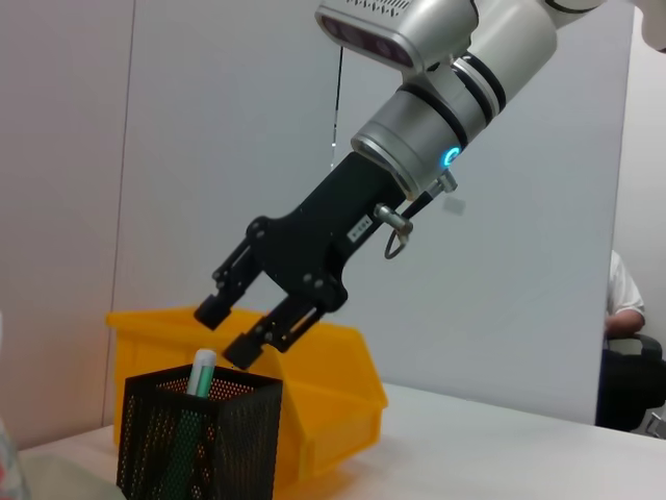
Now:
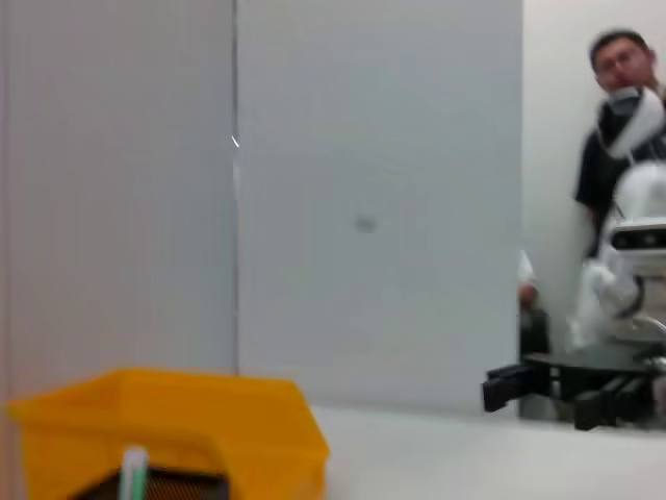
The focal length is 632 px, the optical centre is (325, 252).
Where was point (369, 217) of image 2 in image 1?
[461, 205]
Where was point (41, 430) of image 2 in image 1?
[132, 339]
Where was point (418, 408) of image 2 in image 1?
[492, 401]
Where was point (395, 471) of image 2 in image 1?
[456, 444]
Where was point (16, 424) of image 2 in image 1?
[113, 342]
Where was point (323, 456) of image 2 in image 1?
[380, 405]
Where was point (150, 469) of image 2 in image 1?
[216, 366]
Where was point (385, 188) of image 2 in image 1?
[480, 177]
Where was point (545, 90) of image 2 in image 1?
out of view
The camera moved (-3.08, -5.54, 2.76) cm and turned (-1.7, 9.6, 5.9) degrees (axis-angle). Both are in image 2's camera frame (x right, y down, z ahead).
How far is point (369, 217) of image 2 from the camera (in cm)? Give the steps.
Same point in image 1: (461, 205)
Lens distortion: small
Without the rotation = (461, 205) rotated by (1.7, -9.6, -5.9) degrees = (347, 179)
Shift in y = 179 - 217 = -38 px
Pixels from centre = 179 - 252 = -73 px
Depth = (focal length * move down - pixels from centre * move ahead) / shift = (632 * (-5.54) - (-73) * 2.76) / (-38) = (-3501.28 - (-201.48)) / (-38) = -3299.8 / (-38) = 86.8 cm
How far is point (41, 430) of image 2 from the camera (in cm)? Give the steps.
Same point in image 1: (132, 339)
Lens distortion: small
Without the rotation = (132, 339) rotated by (1.7, -9.6, -5.9) degrees = (20, 351)
Shift in y = 351 - 430 = -79 px
Pixels from centre = 351 - 252 = 99 px
Depth = (focal length * move down - pixels from centre * move ahead) / shift = (632 * (-5.54) - 99 * 2.76) / (-79) = (-3501.28 - 273.24) / (-79) = -3774.52 / (-79) = 47.8 cm
